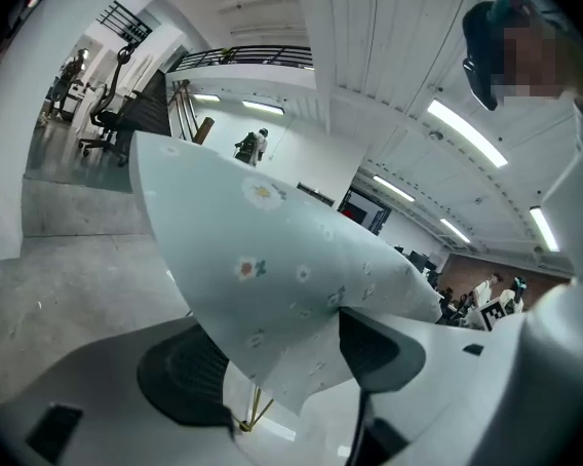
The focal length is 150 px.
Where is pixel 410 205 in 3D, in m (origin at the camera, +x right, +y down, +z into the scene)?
(3.764, -0.871, 4.246)

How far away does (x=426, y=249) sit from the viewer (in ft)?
15.295

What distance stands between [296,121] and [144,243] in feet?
13.291

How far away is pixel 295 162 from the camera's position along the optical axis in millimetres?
3446

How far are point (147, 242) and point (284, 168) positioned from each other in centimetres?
319.4

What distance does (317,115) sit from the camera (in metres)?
3.044

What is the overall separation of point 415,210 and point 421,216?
11.09 inches

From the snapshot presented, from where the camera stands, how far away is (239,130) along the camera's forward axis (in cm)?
371.4

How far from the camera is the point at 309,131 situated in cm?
337.2

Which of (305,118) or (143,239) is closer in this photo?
(143,239)

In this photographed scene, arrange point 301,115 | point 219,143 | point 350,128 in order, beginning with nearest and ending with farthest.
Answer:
point 350,128
point 301,115
point 219,143

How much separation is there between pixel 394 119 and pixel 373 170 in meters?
2.076

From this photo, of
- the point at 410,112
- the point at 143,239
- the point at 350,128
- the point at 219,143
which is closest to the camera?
the point at 143,239

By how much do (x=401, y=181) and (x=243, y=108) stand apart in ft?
16.045

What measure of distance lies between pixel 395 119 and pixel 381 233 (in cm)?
391.0

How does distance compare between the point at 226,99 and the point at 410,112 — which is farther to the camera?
the point at 226,99

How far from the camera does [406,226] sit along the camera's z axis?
15.721 feet

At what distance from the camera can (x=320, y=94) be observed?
2.104 m

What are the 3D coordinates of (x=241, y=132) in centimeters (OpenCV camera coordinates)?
(-133.8, -274.9, 370.4)

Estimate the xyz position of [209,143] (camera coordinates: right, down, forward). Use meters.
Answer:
(-2.393, -2.682, 3.897)

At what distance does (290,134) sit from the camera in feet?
11.344

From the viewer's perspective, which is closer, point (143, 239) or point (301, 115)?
point (143, 239)

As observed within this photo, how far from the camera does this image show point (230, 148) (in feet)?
12.366
